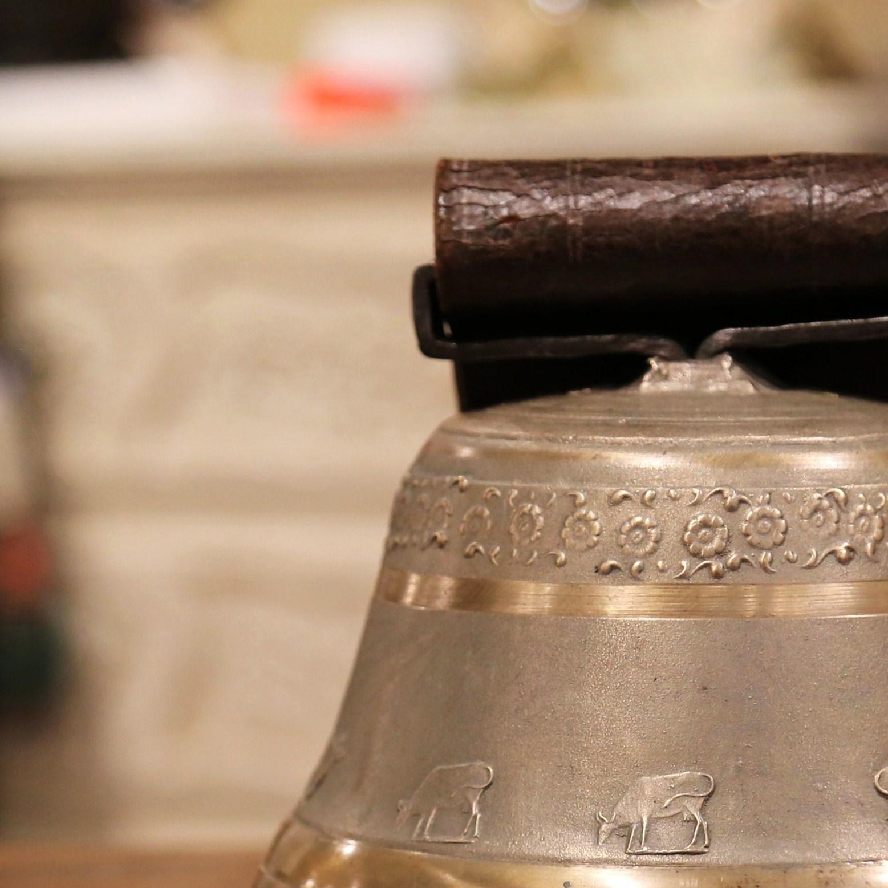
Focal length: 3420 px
In the real scene, the embossed cow figure at (660,807) and the spot at (838,520) are separated by 7.5 cm, point to point.
Measured from the camera, the bell crown loop at (718,337) is 78.4 cm away.
The camera is separated from the embossed cow figure at (660,807) by 73.6 cm.
